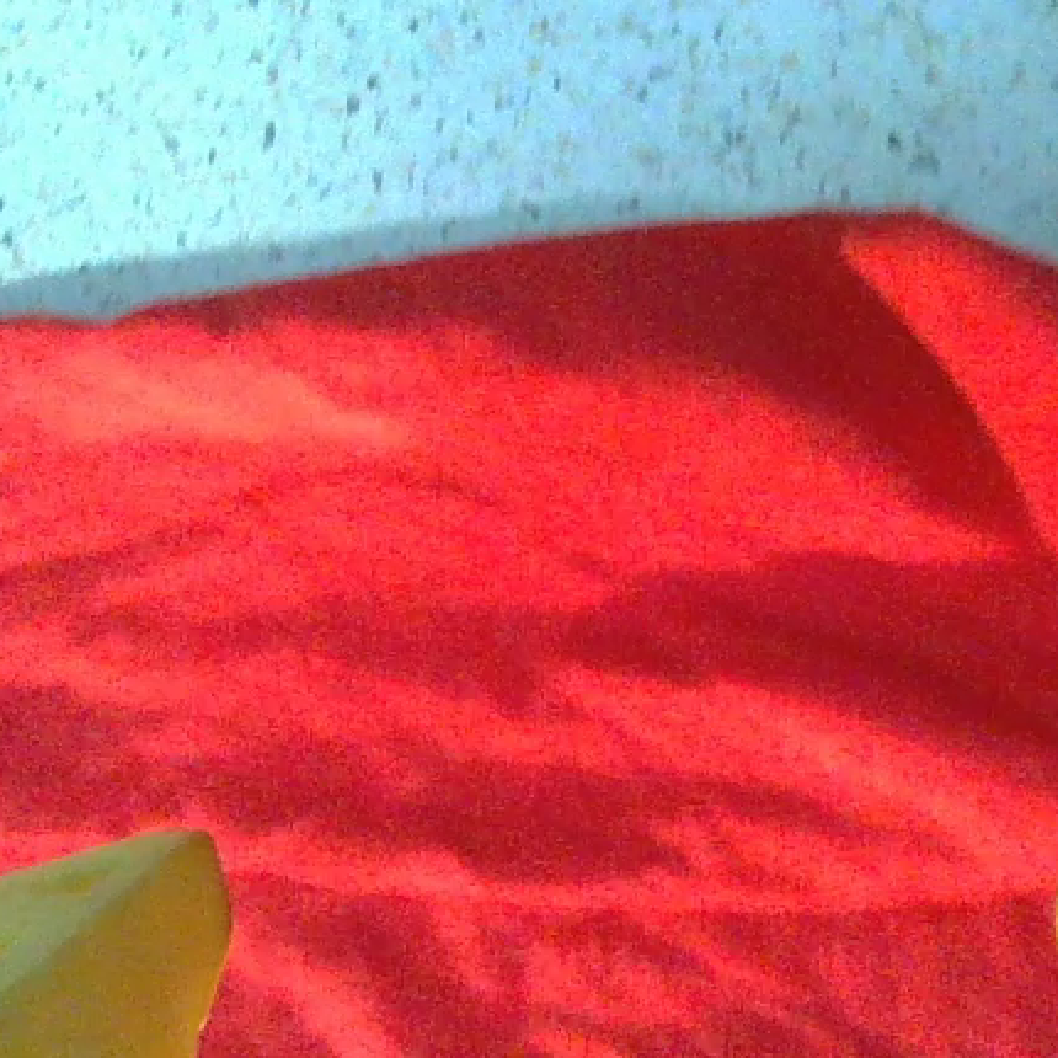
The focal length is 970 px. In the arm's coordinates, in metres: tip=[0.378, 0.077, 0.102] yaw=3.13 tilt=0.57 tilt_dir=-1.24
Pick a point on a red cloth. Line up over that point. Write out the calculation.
Red cloth: pixel (640, 636)
Going straight down, the gripper lands at: (731, 751)
Error right in the picture ≈ -0.016 m
Error up in the picture ≈ 0.020 m
Picture right, in the arm's axes = (cos(yaw), sin(yaw)) = (cos(3.13), sin(3.13)) = (-1.000, 0.012)
Picture up, in the arm's axes = (-sin(yaw), cos(yaw)) = (-0.012, -1.000)
Move = error right × picture right + error up × picture up = -0.016 × (-1.000, 0.012) + 0.020 × (-0.012, -1.000) = (0.016, -0.020) m
Goal = tip + move = (0.378, 0.077) + (0.016, -0.020) = (0.394, 0.057) m
Distance to move = √(0.016² + (-0.020)²) = 0.026 m
Lined up to begin with (within 0.02 m)? 0.026 ≥ 0.02, so no
